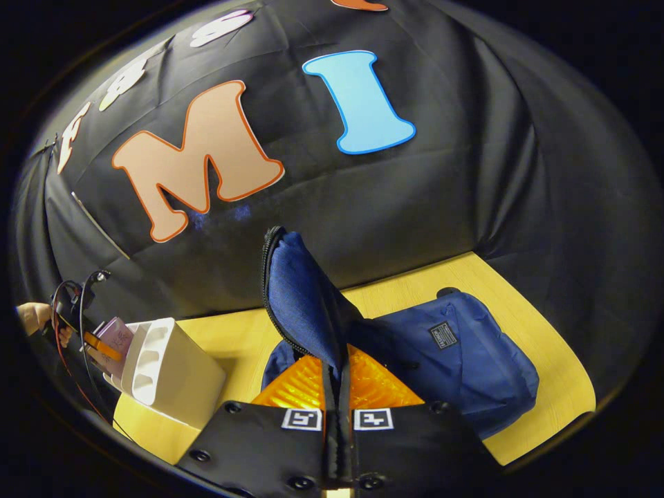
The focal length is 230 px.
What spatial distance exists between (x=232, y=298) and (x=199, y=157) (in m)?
0.414

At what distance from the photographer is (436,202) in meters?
0.432

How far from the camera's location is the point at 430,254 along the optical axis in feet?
1.660

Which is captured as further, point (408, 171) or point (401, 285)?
point (401, 285)

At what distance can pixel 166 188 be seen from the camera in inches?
14.23

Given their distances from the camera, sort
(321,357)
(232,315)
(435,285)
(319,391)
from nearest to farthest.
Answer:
(319,391) → (321,357) → (435,285) → (232,315)

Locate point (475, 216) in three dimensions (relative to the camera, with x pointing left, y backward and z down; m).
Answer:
(-0.348, -0.453, -0.094)

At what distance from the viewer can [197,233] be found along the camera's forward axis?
0.434 m

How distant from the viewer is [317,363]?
0.108 metres

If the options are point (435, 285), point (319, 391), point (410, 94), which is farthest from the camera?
point (435, 285)

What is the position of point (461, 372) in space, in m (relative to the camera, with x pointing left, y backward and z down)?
(-0.167, -0.209, 0.181)

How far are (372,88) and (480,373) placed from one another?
0.543 m

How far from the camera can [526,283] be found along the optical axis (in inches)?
16.89

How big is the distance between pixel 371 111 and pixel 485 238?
0.447 meters

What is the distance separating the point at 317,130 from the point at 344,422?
431 mm

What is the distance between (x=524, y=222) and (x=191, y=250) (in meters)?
0.852

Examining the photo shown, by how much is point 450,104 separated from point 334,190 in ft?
1.082

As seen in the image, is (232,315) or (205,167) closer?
(205,167)

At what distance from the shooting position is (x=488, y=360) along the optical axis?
202 millimetres

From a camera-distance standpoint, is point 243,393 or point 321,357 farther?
point 243,393

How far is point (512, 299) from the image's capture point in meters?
0.322

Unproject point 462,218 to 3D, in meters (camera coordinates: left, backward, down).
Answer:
(-0.308, -0.456, -0.085)

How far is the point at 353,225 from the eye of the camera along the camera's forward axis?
45.2cm
